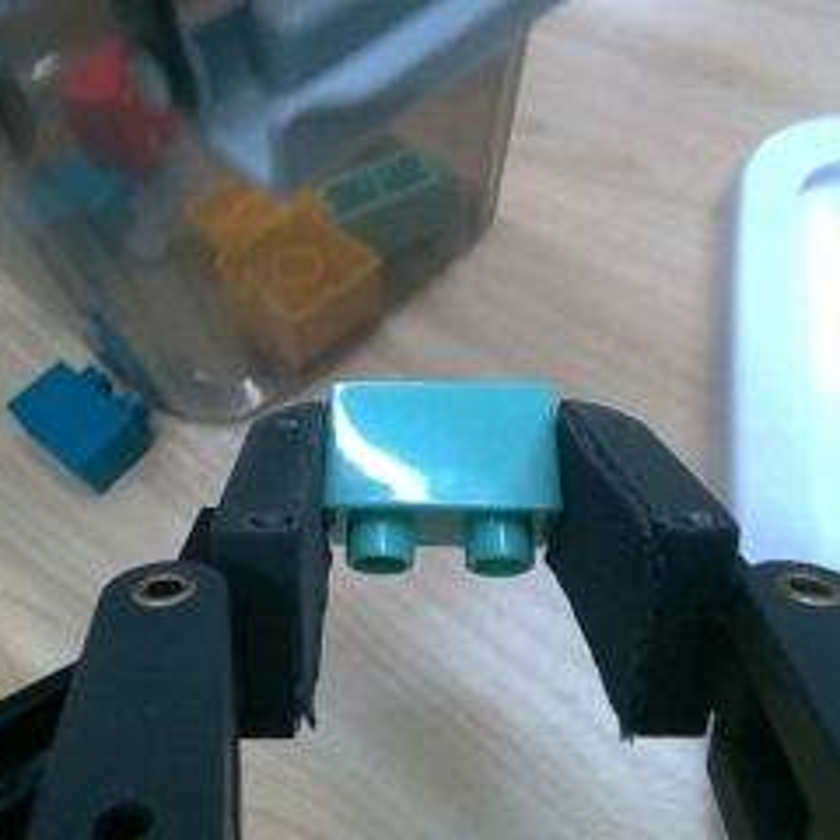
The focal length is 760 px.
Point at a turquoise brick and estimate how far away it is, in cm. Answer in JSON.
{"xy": [446, 456], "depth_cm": 9.0}
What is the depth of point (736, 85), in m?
0.27
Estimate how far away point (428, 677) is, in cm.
16.7
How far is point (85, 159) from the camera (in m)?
0.11
